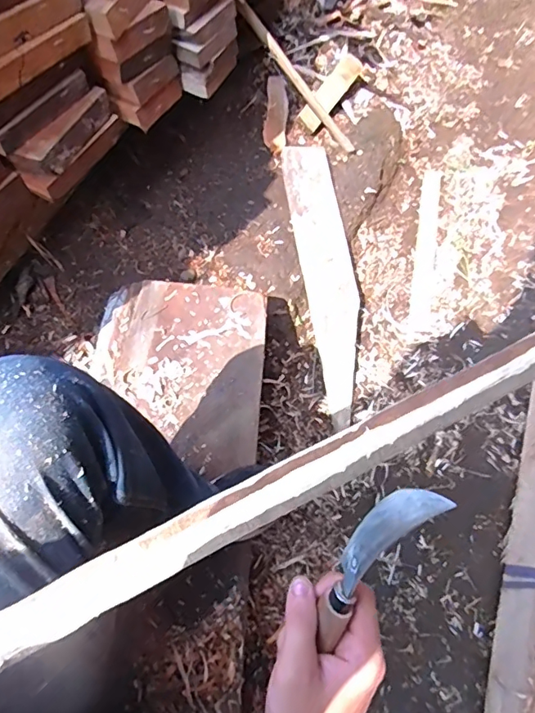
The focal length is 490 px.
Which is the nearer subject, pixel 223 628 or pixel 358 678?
pixel 358 678

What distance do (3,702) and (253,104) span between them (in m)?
1.286

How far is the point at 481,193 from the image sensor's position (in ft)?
4.112

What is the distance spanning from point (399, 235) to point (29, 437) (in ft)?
3.503

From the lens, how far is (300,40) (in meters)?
1.276

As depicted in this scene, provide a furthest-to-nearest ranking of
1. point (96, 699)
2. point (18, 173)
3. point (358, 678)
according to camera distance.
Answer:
point (18, 173), point (96, 699), point (358, 678)

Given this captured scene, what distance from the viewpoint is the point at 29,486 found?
0.352 meters

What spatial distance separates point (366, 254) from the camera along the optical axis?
46.32 inches

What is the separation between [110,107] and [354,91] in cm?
70.8

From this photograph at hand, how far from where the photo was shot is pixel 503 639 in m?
0.678

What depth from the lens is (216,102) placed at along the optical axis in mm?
1252

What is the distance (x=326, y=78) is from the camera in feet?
4.142

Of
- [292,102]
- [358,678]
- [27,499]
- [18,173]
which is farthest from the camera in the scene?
[292,102]

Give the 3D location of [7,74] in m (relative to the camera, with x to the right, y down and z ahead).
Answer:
(-0.371, -0.402, 0.699)

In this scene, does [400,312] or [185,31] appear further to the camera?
[400,312]

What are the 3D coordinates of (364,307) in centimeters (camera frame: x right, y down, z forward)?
(22.7, -11.6, 114.5)

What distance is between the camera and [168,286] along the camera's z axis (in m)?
0.930

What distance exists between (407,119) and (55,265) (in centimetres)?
99.9

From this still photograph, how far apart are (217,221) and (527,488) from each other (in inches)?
32.40

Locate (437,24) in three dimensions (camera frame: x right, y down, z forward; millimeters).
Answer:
(526, -1031, 1518)

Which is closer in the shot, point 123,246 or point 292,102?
point 123,246

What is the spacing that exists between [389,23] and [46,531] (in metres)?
1.595

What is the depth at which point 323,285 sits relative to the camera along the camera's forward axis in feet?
3.597
